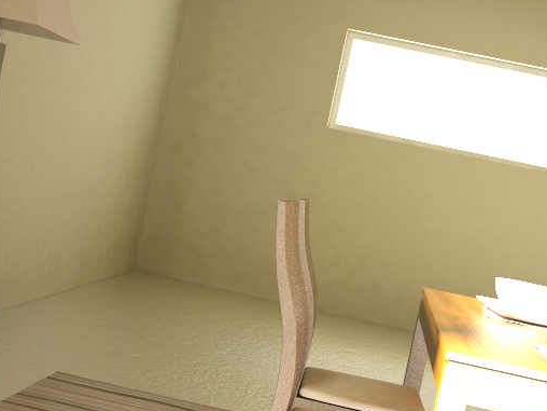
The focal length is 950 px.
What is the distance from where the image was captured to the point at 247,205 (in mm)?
8130

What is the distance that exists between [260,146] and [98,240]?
1.77m

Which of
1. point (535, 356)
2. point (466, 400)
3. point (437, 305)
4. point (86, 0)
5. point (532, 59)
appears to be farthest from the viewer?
point (532, 59)

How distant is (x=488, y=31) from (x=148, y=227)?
3.30 metres

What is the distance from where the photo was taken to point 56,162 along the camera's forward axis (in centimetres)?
582

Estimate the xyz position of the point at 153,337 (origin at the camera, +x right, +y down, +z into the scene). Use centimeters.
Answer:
(-70, 76, 557)

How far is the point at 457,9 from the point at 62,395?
5200mm

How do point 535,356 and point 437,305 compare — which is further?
point 437,305

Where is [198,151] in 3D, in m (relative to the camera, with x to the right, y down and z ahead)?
(-0.63, -0.46, 8.17)

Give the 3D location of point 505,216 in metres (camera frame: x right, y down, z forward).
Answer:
(1.93, 0.09, 7.87)

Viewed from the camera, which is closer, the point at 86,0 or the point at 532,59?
the point at 86,0

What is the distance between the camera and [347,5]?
26.3ft

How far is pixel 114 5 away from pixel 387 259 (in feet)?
10.3

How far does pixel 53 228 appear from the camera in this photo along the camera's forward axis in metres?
6.01

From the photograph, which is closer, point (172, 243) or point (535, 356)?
point (535, 356)

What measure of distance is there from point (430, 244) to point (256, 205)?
150cm

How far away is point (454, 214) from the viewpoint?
312 inches

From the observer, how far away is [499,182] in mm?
7879

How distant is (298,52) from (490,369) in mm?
6311

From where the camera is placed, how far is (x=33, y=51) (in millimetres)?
5144

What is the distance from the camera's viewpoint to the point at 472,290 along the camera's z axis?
791cm

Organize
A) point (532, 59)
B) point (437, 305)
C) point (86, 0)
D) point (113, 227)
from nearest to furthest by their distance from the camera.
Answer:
point (437, 305), point (86, 0), point (113, 227), point (532, 59)

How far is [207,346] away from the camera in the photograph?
220 inches
